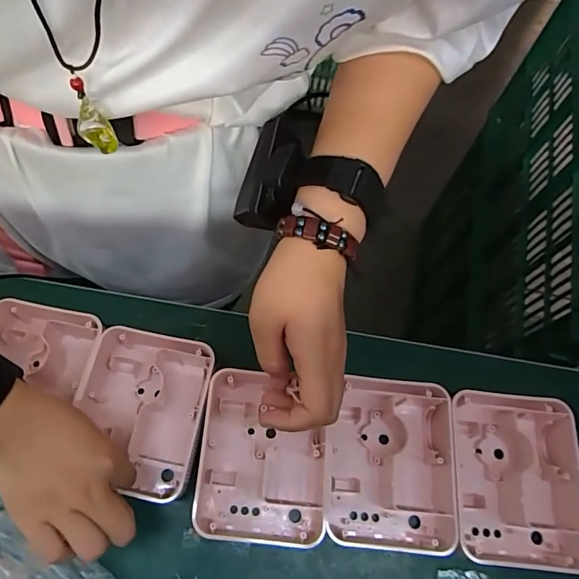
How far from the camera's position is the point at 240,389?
379 millimetres

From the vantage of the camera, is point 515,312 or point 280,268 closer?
point 280,268

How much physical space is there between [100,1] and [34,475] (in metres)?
0.255

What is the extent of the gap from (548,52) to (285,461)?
0.817 m

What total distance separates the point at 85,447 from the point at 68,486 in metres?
0.025

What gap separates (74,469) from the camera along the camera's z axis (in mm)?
265

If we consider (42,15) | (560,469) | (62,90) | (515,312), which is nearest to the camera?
(42,15)

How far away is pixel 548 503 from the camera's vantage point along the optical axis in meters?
0.368

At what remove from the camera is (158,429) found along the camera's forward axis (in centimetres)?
36.7

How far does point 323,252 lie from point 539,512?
0.994ft

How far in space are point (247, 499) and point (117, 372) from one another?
0.159 metres

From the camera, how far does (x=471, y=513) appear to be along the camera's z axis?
0.357 m

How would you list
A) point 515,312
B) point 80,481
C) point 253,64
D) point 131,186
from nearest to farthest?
point 253,64 → point 80,481 → point 131,186 → point 515,312

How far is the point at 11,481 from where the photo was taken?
257 millimetres

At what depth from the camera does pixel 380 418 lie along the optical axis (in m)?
0.383

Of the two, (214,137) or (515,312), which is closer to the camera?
(214,137)

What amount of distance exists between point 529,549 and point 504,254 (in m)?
0.520

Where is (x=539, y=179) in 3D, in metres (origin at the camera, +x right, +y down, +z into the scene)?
(0.385, -0.168, 0.724)

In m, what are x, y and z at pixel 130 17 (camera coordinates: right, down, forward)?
(-0.064, -0.108, 0.182)

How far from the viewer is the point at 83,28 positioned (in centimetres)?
18.1

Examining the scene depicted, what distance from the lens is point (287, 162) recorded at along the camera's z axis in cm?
29.3

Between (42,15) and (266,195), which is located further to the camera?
(266,195)

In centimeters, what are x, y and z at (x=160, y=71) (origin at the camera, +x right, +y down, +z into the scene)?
(-6.0, -9.9, 20.7)
